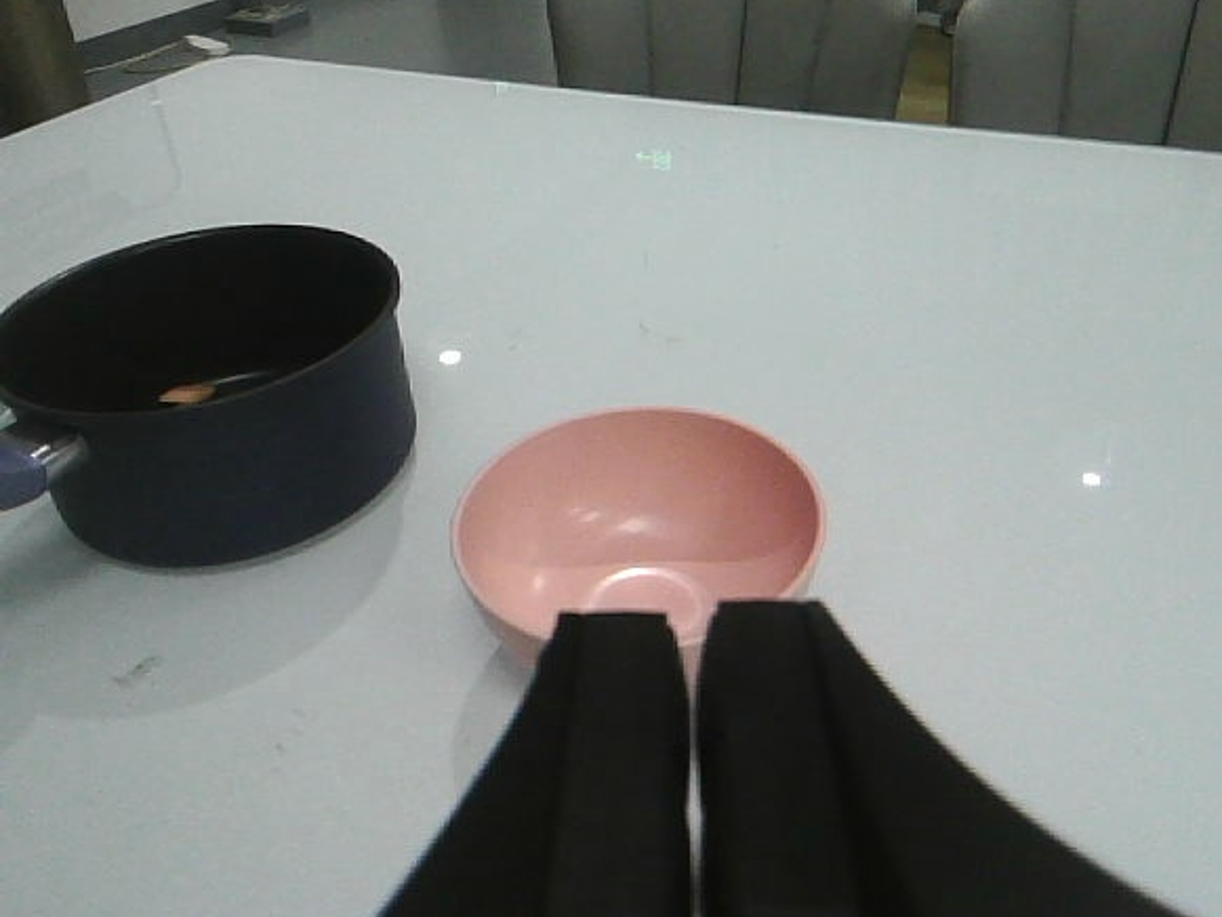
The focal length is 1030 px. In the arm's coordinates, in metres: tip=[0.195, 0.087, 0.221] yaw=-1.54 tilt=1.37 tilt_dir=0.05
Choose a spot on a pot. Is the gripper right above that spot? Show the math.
Pot: at (179, 455)
Where the gripper would land: (692, 683)
Gap right in the image: about -0.200 m
Gap up in the image: about 0.243 m
Image right, in the arm's axes = (cos(yaw), sin(yaw)) = (cos(-1.54), sin(-1.54)) = (0.031, -1.000)
Image up, in the arm's axes = (-sin(yaw), cos(yaw)) = (1.000, 0.031)
Move = gap right * image right + gap up * image up = -0.200 * (0.031, -1.000) + 0.243 * (1.000, 0.031) = (0.237, 0.208) m
Target = tip + move = (0.195, 0.087) + (0.237, 0.208) = (0.432, 0.295) m
Length of the move = sqrt(0.237^2 + 0.208^2) = 0.315 m
Lined up (within 0.02 m)? 0.315 >= 0.02, so no
